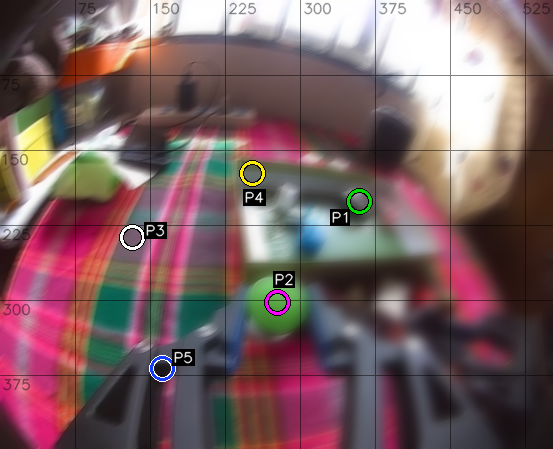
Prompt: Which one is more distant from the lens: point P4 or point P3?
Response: Point P4

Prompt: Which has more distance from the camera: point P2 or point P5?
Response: Point P2

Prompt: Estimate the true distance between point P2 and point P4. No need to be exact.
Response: 183 millimeters

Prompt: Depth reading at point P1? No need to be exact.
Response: 252 millimeters

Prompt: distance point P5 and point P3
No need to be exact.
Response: 151 millimeters

